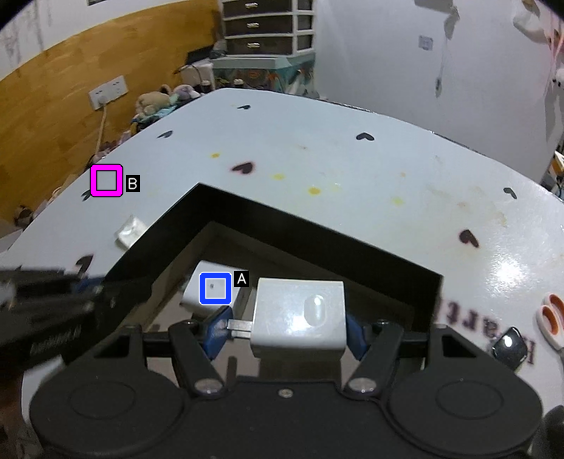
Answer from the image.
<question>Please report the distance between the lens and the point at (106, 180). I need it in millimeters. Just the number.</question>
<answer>349</answer>
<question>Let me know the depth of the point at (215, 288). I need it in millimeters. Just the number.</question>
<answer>189</answer>
